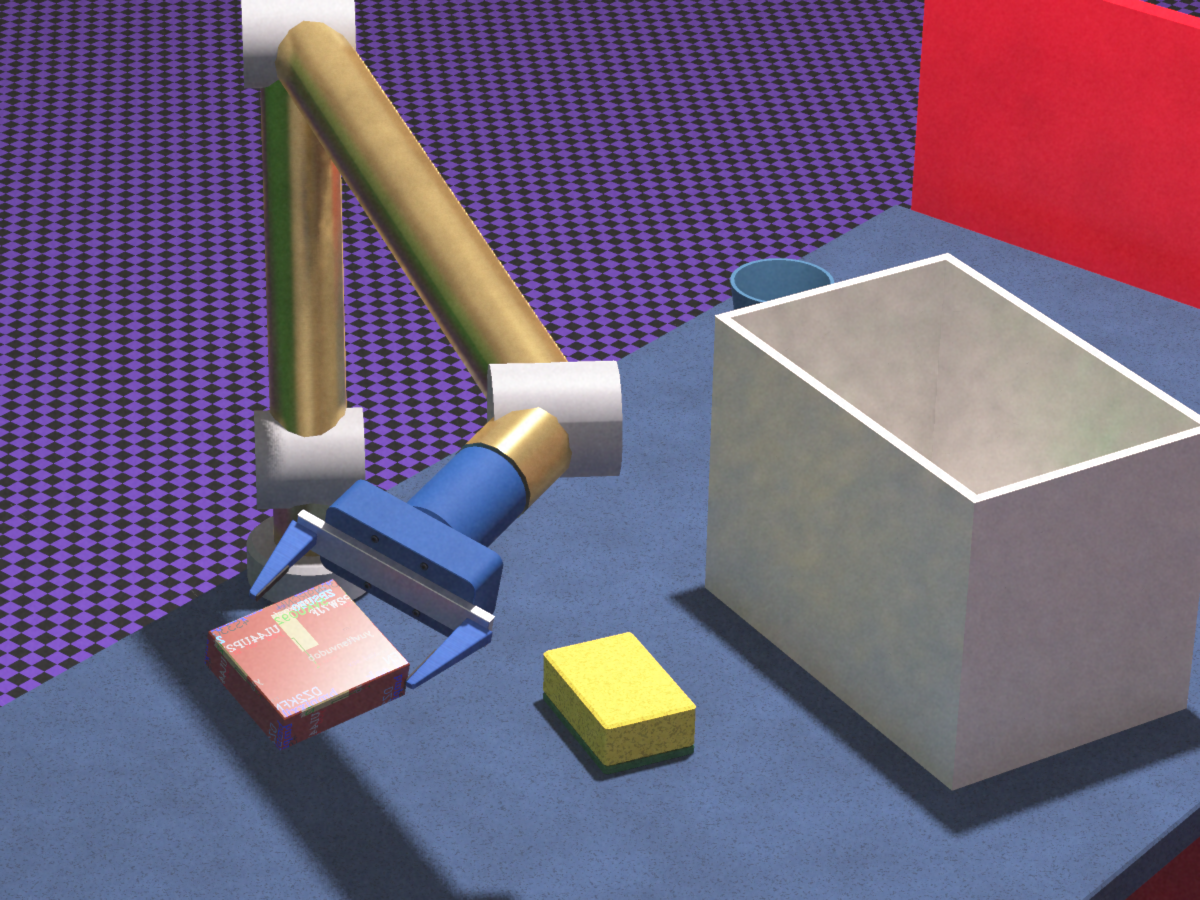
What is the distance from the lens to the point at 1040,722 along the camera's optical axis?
248.8cm

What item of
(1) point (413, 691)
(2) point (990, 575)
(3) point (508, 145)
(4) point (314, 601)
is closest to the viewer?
(4) point (314, 601)

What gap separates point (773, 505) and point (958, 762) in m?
0.24

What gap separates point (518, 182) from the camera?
488.6 centimetres

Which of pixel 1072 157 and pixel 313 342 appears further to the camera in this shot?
pixel 1072 157

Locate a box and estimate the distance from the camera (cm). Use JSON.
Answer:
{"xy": [306, 664], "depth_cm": 205.8}

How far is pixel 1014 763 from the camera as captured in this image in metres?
2.49

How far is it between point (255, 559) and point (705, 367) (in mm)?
493

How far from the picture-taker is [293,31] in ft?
8.29

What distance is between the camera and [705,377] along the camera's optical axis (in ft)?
9.76

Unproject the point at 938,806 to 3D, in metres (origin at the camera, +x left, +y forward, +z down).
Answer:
(-0.223, 2.454, 0.235)

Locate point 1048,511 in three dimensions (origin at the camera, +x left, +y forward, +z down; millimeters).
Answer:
(-289, 2404, 40)

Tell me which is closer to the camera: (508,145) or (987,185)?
(987,185)

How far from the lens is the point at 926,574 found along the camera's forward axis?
95.76 inches

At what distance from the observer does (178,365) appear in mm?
4420

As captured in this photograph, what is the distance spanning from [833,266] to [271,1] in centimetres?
76.4

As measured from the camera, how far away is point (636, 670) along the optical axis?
252.0 cm

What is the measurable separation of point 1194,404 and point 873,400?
0.38 metres
